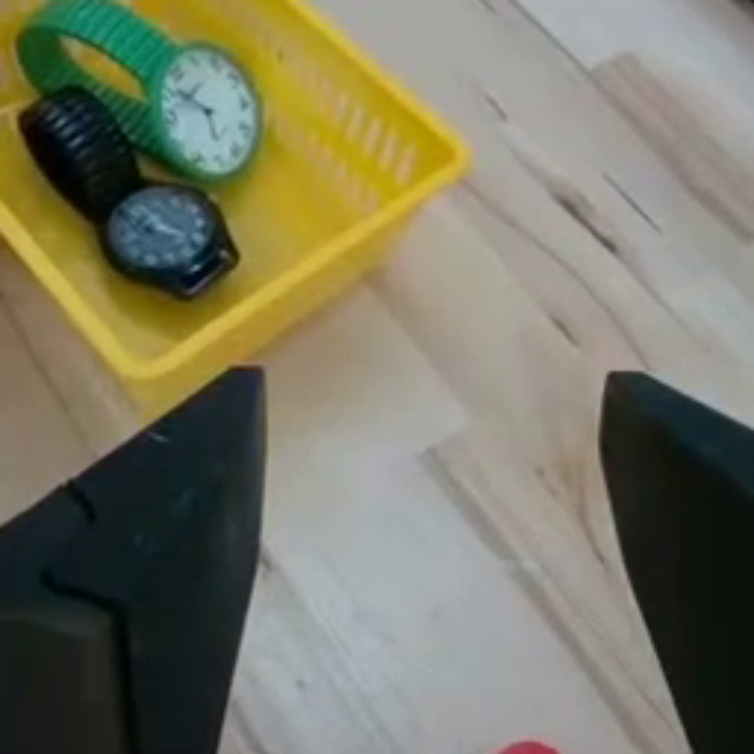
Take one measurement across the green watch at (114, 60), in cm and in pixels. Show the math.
True span ≈ 7.9 cm
Edge pixels: (35, 14), (259, 146)
Span in pixels = √((259 - 35)² + (146 - 14)²) = 260 px
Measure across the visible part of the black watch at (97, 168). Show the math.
True span ≈ 7.9 cm
Edge pixels: (34, 105), (213, 284)
Span in pixels = √((213 - 34)² + (284 - 105)²) = 253 px
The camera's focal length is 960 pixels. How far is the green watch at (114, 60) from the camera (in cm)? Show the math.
Distance = focal length × true span / span in pixels = 960 × 7.9 / 260 = 29.2 cm
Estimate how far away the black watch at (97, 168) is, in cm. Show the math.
Distance = focal length × true span / span in pixels = 960 × 7.9 / 253 = 30.0 cm
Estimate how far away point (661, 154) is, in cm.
35.0
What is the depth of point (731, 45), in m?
0.389
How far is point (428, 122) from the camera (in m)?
0.268
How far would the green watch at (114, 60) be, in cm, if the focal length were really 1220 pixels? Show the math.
Distance = focal length × true span / span in pixels = 1220 × 7.9 / 260 = 37.1 cm
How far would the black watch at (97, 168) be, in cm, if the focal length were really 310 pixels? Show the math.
Distance = focal length × true span / span in pixels = 310 × 7.9 / 253 = 9.7 cm
